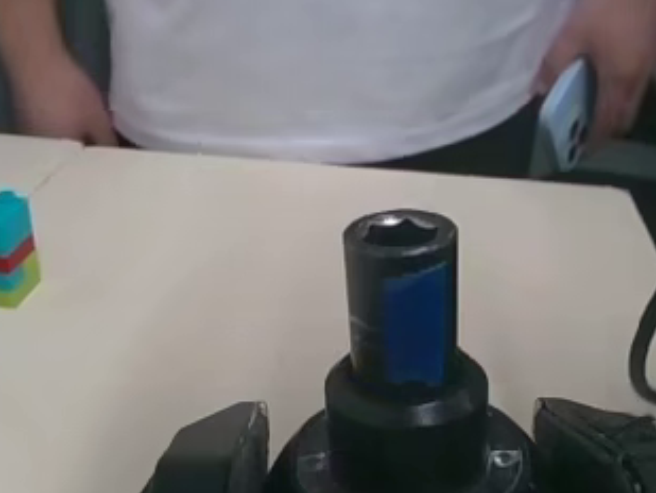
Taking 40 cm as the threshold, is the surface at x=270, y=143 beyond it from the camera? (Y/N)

Y

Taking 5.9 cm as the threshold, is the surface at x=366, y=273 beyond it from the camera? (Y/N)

Y

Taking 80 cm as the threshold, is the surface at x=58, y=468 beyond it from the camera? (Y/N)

N

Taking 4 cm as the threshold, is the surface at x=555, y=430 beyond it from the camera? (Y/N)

Y

